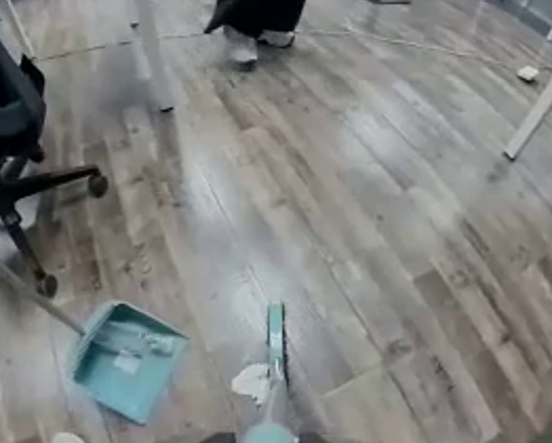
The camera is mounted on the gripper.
The depth of the floor at <445, 228> is 0.993 m.
The z-distance from the camera to the spot at pixel <500, 256> is 0.944 m.
The spot at pixel <104, 72> is more remote from the camera than the spot at pixel <171, 431> by 0.906 m.
The range from the camera to the spot at pixel <373, 53> is 1.668 m.
The spot at pixel <154, 332> has a depth from the camera of 0.738 m.
